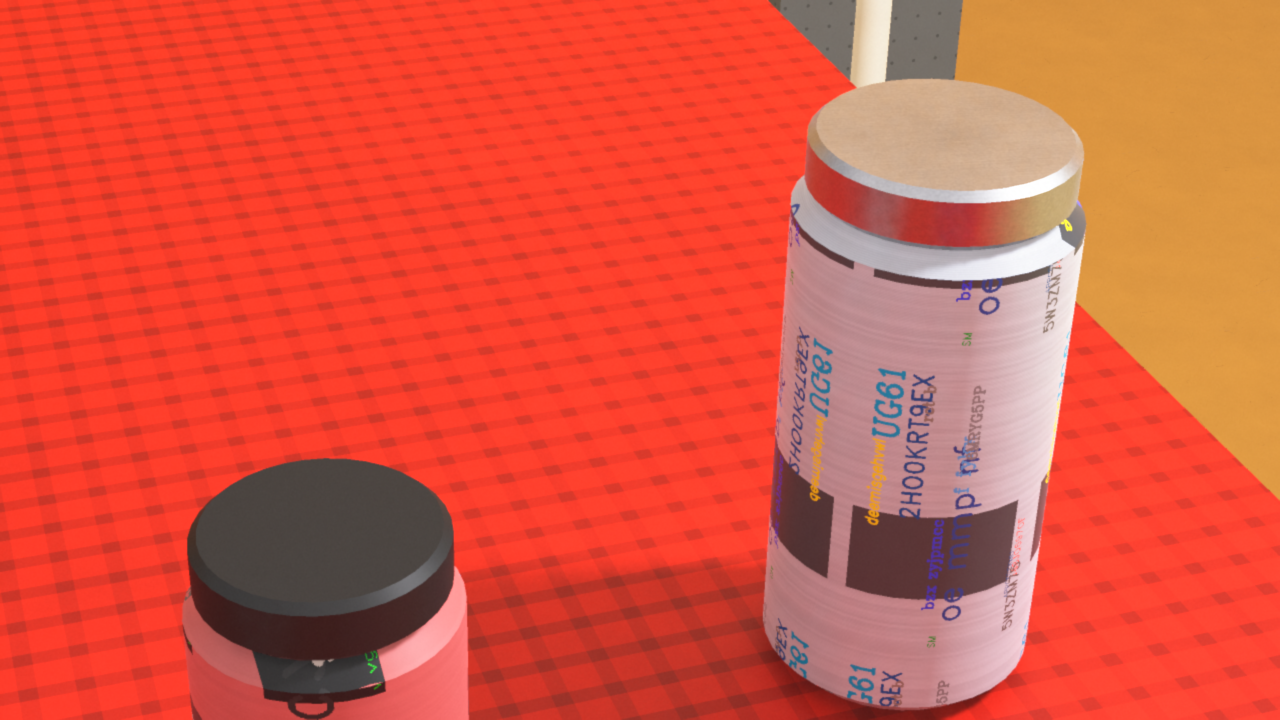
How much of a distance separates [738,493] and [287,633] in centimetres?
22.7

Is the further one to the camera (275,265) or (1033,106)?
(275,265)

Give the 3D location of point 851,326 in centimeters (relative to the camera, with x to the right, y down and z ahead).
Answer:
(4.9, -0.8, 51.1)

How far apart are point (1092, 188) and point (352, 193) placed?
4.851 ft

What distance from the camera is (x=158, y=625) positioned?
591mm

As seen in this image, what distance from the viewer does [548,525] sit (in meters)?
0.634

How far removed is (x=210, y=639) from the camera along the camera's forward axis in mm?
462

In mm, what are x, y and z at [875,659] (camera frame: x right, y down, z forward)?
(59, 75, 554)

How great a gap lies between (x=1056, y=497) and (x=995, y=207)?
0.184 meters

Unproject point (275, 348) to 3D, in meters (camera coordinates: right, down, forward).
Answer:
(-0.118, -0.004, 0.714)

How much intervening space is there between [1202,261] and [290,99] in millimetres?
1350

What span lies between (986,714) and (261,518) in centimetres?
20.4

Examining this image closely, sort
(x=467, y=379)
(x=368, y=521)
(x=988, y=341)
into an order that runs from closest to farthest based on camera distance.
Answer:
(x=368, y=521), (x=988, y=341), (x=467, y=379)

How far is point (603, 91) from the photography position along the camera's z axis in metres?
0.890

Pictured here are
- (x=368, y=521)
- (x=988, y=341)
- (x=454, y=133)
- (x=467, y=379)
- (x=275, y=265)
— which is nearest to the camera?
(x=368, y=521)

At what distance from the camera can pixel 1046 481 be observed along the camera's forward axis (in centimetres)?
55.0

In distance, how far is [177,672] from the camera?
1.886ft

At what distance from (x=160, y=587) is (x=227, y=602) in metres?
0.163

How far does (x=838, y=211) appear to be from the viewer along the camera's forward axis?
1.656 ft

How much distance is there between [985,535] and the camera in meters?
0.537

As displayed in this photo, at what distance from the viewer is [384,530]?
467mm

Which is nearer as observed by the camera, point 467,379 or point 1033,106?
point 1033,106

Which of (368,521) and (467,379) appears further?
(467,379)
